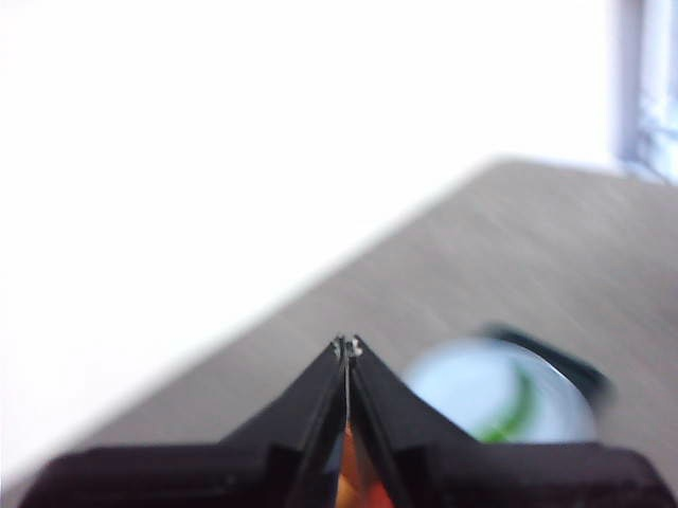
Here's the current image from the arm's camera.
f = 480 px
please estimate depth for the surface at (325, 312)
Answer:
31.5 in
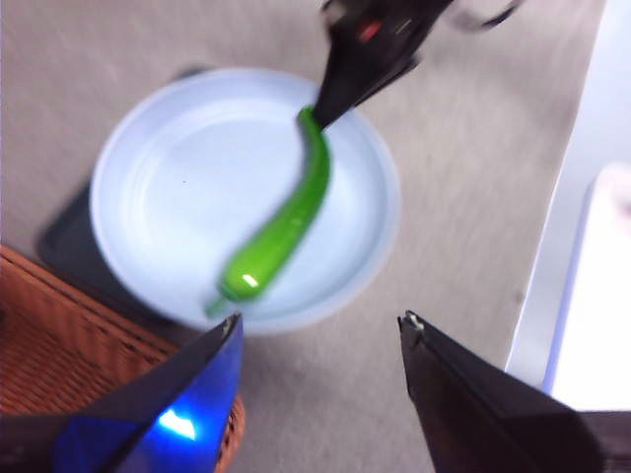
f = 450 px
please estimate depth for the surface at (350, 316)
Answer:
15.5 in
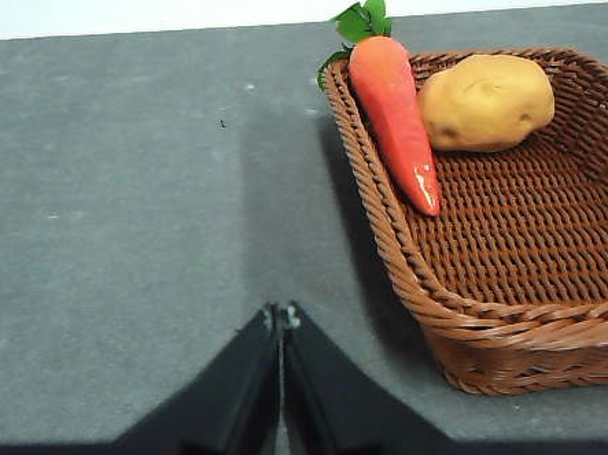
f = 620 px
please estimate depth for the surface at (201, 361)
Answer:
11.4 in
